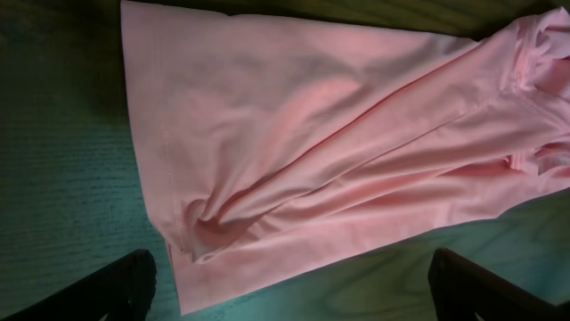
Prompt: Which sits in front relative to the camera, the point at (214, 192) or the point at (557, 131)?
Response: The point at (214, 192), I think.

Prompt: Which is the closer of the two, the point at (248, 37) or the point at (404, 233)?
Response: Should be the point at (248, 37).

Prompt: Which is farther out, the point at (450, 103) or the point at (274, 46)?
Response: Farther: the point at (450, 103)

